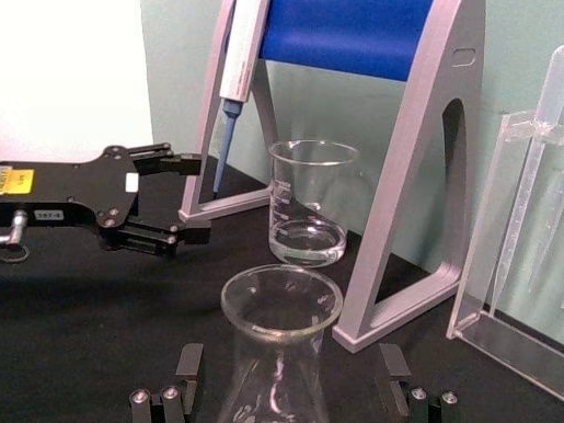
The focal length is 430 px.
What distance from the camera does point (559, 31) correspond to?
318 millimetres

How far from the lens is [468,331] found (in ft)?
1.182

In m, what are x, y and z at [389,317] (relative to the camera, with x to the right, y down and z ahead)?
(0.089, 0.088, 0.360)

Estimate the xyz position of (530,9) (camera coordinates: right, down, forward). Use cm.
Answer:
(18.7, -15.2, 32.9)

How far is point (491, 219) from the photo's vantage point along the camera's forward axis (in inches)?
12.69

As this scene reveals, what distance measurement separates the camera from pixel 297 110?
578 mm

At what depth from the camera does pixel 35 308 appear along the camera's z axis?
0.372 m

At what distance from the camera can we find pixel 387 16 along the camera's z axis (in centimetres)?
32.0

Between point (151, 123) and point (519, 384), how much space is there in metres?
0.912

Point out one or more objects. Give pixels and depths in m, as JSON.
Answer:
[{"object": "flask", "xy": [276, 379], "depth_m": 0.154}]

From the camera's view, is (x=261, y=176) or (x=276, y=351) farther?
(x=261, y=176)

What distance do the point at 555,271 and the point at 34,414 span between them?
0.403 metres

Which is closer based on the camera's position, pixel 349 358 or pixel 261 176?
pixel 349 358

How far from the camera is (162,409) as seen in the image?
0.133 meters

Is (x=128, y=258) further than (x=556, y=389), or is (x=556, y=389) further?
(x=128, y=258)

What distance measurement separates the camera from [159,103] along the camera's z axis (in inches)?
37.39

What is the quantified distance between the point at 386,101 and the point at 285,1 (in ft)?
0.471
